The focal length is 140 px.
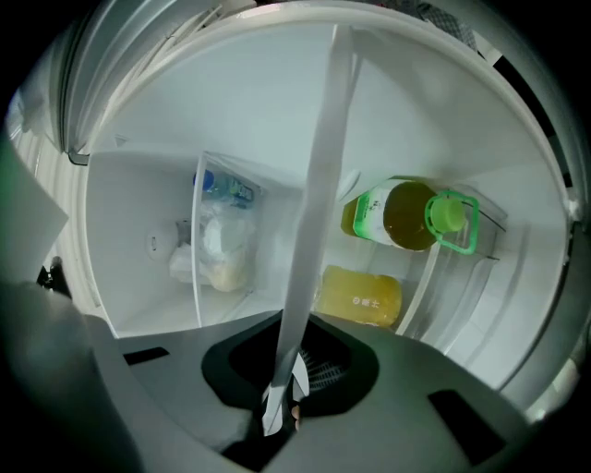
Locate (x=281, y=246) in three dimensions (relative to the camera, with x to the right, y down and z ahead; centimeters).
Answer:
(-5.1, 3.1, 48.6)

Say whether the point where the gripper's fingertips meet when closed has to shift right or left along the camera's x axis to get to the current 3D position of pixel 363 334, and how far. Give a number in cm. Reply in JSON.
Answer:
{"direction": "right", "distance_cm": 4.4}

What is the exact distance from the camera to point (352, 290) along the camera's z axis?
216 mm

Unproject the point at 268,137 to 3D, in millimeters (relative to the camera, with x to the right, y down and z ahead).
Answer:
(-33, -119, 144)

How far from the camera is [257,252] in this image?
0.503 meters

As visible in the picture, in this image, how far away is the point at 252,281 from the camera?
517mm

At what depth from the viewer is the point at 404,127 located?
0.079 metres

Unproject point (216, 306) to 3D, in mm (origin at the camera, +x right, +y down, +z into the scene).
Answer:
(-259, 226, 397)

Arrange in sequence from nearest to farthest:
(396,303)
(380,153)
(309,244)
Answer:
(309,244) < (380,153) < (396,303)

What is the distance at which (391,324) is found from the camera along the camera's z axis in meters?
0.199

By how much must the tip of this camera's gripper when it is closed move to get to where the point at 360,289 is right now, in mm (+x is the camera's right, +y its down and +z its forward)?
(115, 34, 107)

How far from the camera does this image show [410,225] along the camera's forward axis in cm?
13.0

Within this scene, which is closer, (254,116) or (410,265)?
(254,116)

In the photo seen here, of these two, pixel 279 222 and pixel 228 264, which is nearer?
pixel 228 264

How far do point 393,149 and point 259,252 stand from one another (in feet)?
1.563

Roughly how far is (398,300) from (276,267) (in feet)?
1.279

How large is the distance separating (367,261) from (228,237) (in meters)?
0.390

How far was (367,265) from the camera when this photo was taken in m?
0.382

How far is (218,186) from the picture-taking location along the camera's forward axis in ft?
0.898

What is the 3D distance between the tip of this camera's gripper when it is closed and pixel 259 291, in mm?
468

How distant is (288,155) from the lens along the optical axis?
19.1cm

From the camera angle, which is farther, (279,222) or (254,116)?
(279,222)

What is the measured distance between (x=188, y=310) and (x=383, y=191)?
555 millimetres

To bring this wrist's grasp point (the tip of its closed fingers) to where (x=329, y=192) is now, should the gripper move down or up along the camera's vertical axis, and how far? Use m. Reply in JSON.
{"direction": "up", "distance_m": 0.073}

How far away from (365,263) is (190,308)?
22.17 inches

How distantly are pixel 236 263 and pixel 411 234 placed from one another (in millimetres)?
398

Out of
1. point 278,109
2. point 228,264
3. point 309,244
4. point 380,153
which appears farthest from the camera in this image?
point 228,264
